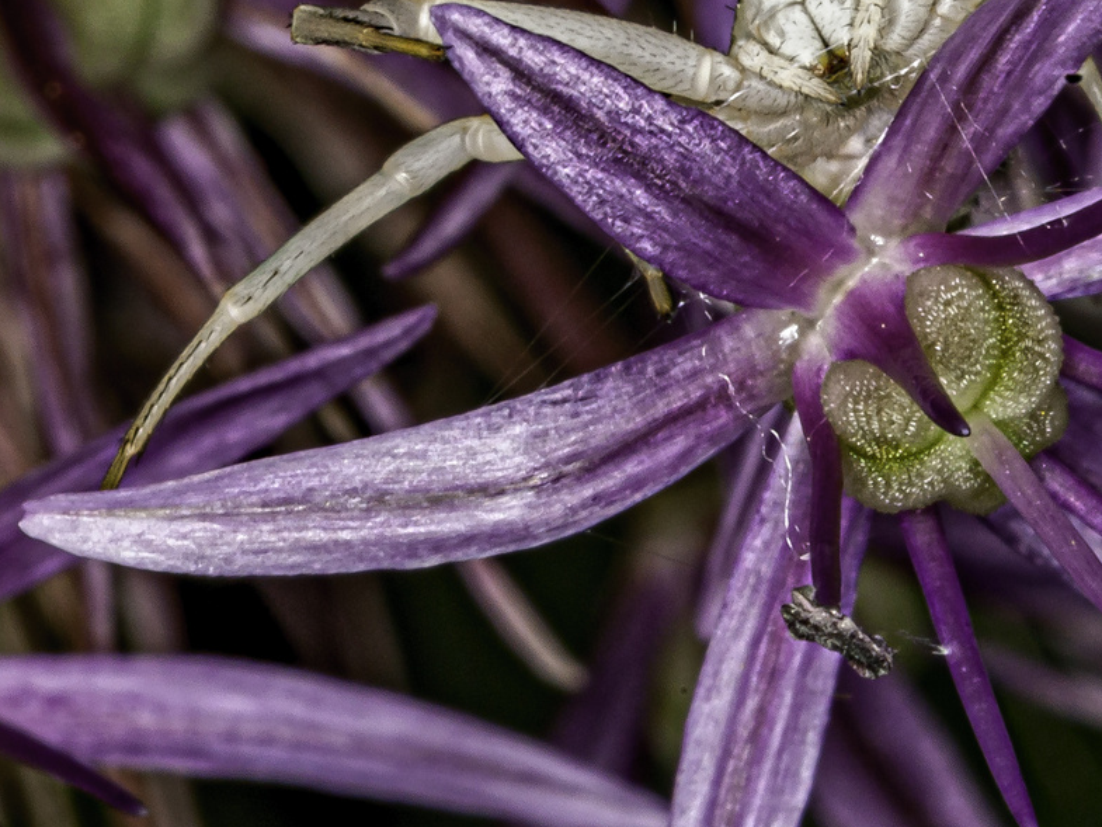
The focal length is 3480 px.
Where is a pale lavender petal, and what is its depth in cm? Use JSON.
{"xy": [447, 471], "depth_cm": 4.9}
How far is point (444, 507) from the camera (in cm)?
4.9
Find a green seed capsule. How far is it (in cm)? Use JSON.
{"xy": [976, 375], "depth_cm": 5.2}
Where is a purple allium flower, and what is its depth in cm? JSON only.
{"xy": [879, 372], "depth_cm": 5.2}
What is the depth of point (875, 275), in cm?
5.3
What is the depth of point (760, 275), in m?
0.052
